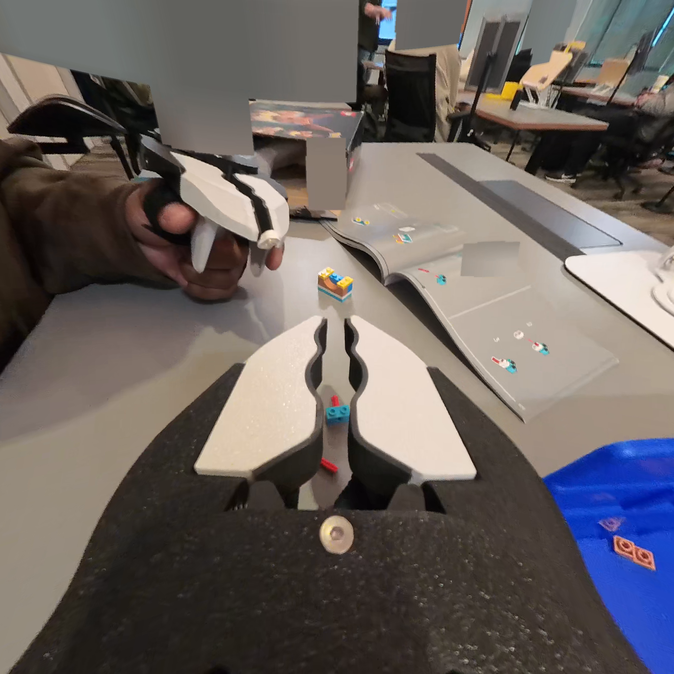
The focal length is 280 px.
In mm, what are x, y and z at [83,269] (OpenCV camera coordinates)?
(-230, -61, 257)

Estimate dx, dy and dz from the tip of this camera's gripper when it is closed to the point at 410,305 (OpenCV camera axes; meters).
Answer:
(0.075, -0.024, 0.143)

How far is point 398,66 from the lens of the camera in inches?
71.77

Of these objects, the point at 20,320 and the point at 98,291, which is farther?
the point at 98,291

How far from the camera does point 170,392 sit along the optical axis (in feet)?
0.676

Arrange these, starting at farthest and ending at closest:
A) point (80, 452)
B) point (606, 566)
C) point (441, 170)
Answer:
point (441, 170), point (80, 452), point (606, 566)

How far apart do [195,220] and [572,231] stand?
51.0 cm

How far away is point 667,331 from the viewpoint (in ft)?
0.895

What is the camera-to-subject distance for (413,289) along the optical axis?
0.306m

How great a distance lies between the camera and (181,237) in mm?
186

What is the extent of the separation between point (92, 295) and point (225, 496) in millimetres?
310

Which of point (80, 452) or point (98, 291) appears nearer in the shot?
point (80, 452)

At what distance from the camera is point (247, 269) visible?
31.5 centimetres

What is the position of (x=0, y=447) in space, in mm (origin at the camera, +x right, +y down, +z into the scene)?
(-208, 68, 174)

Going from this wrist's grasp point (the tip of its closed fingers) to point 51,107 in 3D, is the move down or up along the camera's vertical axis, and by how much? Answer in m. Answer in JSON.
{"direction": "up", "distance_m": 0.278}

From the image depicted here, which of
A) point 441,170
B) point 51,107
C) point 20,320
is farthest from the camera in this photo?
point 441,170

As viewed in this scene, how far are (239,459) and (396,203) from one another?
0.478 meters

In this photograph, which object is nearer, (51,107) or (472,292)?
(472,292)

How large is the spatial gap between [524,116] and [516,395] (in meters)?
2.600

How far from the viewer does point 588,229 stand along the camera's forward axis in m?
0.429

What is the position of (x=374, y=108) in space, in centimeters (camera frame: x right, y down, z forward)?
(50.2, -309.1, 383.3)

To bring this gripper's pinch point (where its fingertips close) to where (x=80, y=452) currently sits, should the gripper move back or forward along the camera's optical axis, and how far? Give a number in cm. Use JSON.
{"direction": "forward", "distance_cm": 3.0}

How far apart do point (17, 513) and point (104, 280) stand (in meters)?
0.202

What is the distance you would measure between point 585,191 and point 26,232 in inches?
166.17

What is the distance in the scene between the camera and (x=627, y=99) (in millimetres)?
3013

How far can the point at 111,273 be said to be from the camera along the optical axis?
26.4 cm

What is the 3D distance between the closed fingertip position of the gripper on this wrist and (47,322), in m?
0.270
